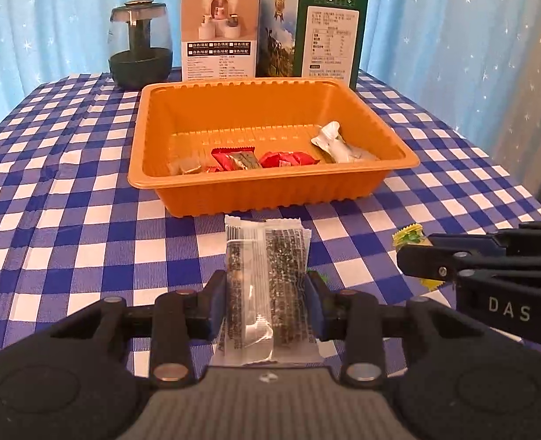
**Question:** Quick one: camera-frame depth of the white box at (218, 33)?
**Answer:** 19.4 inches

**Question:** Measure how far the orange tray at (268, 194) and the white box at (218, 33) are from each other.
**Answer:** 14.0 inches

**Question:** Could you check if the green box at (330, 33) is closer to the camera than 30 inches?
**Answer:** yep

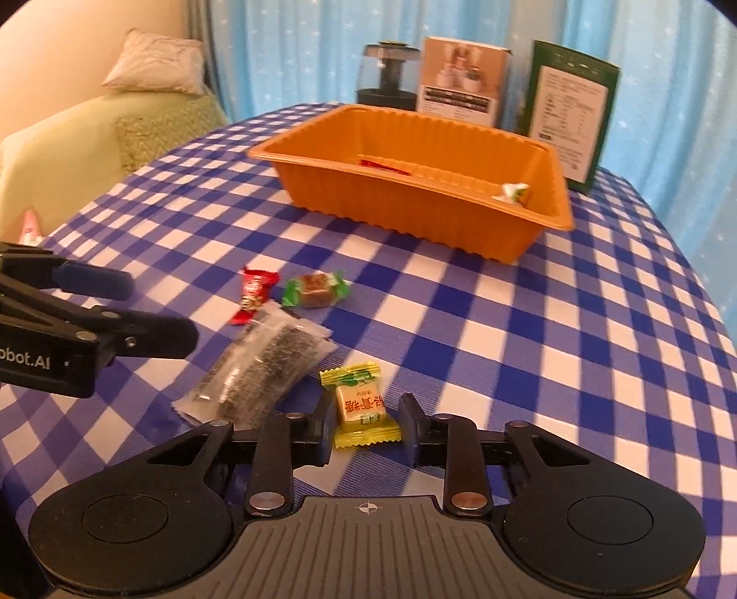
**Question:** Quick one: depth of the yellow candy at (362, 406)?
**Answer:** 5.7 inches

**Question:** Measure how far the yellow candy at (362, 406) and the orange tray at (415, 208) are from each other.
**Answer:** 6.8 inches

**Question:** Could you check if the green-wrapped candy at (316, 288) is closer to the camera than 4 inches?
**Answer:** nope

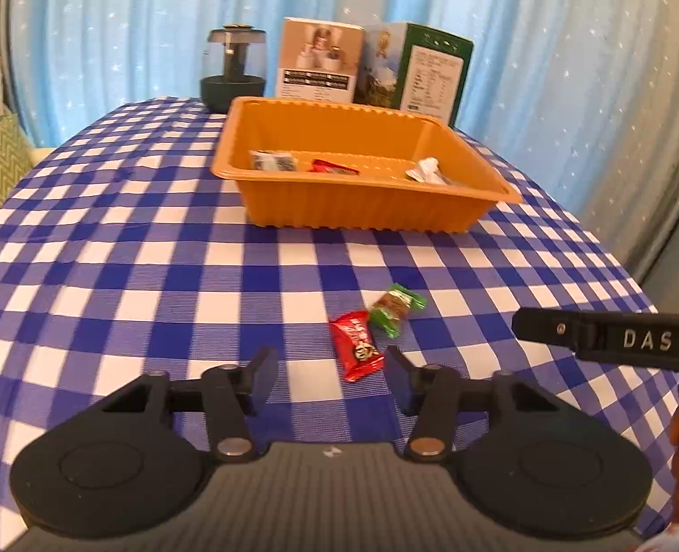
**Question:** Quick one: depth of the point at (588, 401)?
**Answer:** 7.3 inches

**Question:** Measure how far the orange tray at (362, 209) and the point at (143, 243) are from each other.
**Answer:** 7.3 inches

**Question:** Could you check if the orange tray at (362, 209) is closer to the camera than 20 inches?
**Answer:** yep

